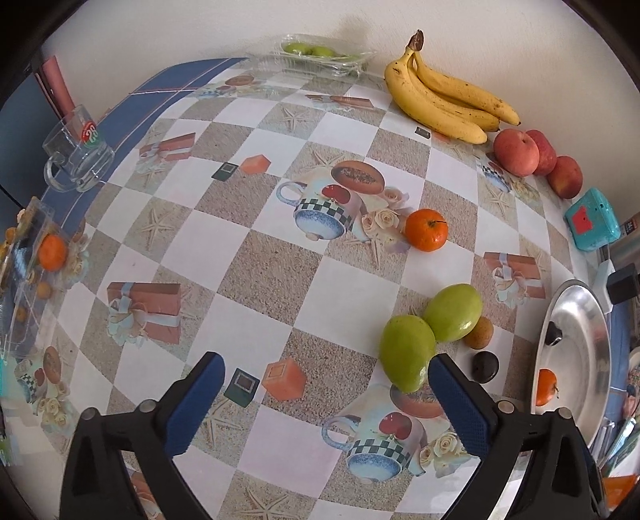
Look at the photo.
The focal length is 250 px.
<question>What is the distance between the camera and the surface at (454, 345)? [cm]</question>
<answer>About 17.5 centimeters</answer>
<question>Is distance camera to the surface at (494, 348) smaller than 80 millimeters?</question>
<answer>No</answer>
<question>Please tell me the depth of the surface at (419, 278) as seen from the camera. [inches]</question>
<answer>About 7.5 inches</answer>
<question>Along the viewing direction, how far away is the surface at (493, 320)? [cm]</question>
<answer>About 18.3 centimeters</answer>
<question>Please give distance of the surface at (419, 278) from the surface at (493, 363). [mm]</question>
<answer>About 96 millimeters</answer>
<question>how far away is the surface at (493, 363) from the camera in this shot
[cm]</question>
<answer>About 15.4 centimeters</answer>
